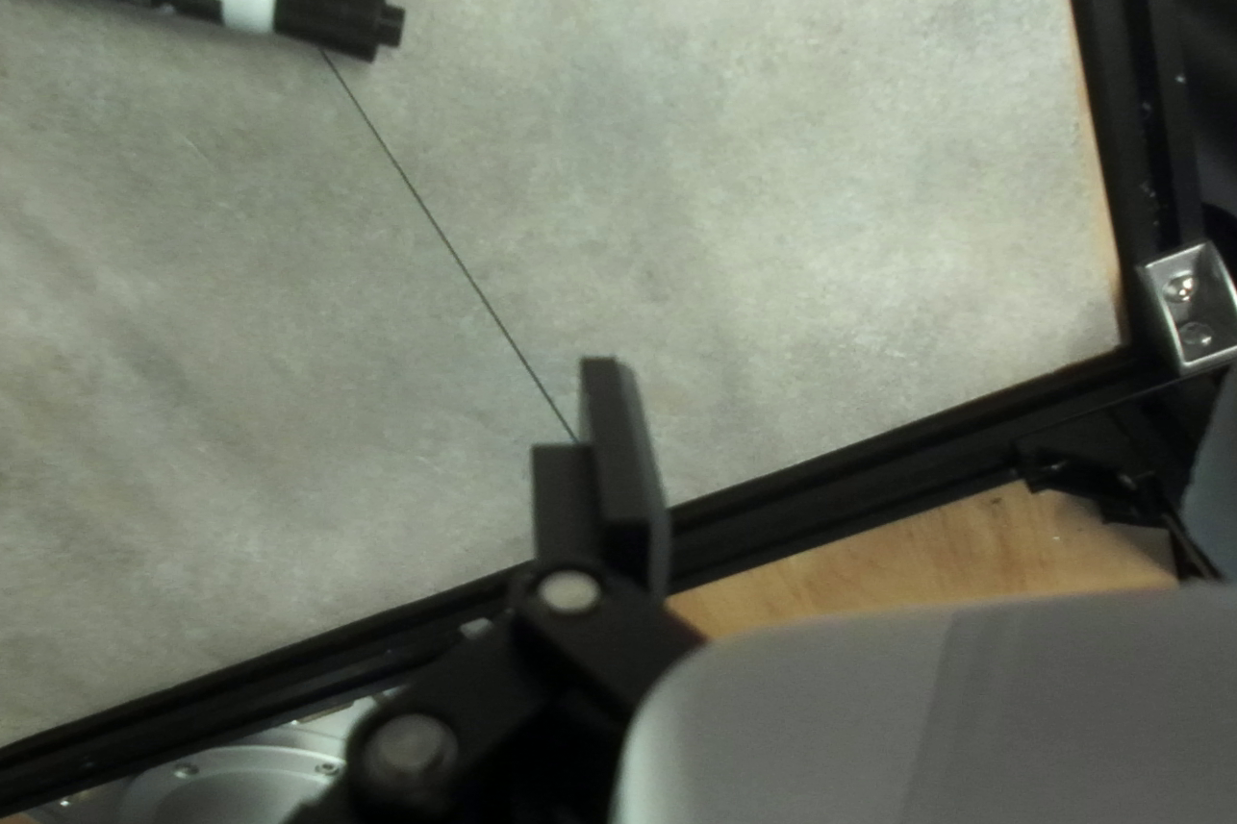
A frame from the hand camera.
What length does the metal bracket at (x=1200, y=326) have? Measure in centimetres. Answer: about 3.4 centimetres
What distance is the metal bracket at (x=1200, y=326) from the camera at? Measure in centimetres. Answer: about 28.4 centimetres
